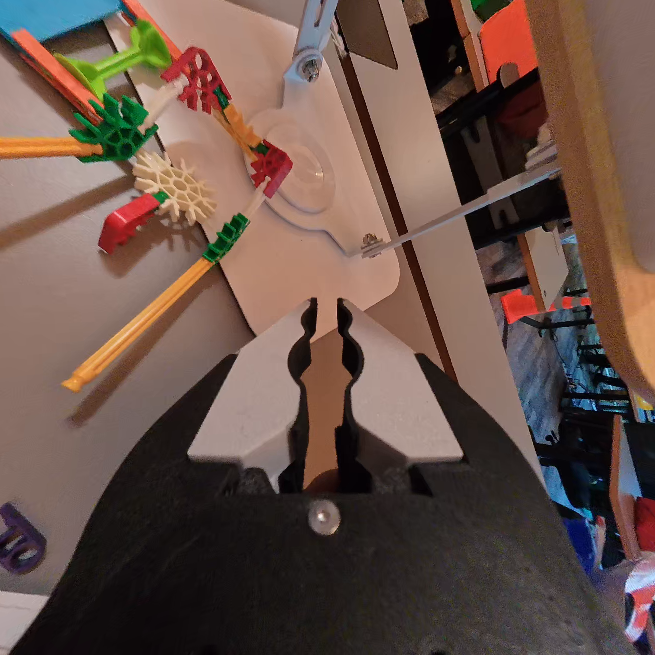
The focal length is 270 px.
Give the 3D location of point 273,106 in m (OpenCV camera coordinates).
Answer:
(-0.039, -0.158, 0.196)

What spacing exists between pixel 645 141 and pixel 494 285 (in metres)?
1.896

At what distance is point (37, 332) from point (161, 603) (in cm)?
12.3

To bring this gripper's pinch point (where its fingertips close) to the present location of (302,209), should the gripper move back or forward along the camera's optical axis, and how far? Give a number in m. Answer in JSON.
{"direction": "forward", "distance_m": 0.041}

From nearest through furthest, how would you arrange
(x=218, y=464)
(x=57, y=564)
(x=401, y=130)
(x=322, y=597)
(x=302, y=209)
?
1. (x=322, y=597)
2. (x=218, y=464)
3. (x=57, y=564)
4. (x=302, y=209)
5. (x=401, y=130)

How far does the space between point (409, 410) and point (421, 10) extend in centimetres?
281.2

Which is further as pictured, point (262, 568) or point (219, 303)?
point (219, 303)

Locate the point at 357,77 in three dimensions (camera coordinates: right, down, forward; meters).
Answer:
(0.029, -0.246, 0.271)

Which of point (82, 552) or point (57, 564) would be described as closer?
point (82, 552)

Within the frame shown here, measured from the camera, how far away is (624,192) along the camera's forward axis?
0.068 metres

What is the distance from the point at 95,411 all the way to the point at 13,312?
0.162 feet

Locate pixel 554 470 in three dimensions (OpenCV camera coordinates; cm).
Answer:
(228.7, 143.9, 276.4)

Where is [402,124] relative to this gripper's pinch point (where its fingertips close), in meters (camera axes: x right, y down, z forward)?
(0.085, -0.218, 0.162)

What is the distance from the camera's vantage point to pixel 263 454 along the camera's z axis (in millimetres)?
65

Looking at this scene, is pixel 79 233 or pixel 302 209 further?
pixel 302 209

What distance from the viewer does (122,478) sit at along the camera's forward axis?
0.059 meters

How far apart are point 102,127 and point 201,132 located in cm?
6.0

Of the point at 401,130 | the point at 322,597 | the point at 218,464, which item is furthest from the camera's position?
the point at 401,130

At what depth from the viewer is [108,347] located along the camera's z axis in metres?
0.107

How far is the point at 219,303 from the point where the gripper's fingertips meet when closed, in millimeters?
63

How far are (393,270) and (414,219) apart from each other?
0.085 metres

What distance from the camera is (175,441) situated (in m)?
0.066

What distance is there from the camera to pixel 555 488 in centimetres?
272.3

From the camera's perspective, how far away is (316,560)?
4.4cm

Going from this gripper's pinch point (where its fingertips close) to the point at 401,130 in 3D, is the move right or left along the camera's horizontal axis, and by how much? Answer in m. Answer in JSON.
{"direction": "right", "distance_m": 0.082}

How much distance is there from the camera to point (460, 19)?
3.611 ft

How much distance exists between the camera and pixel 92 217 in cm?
12.6
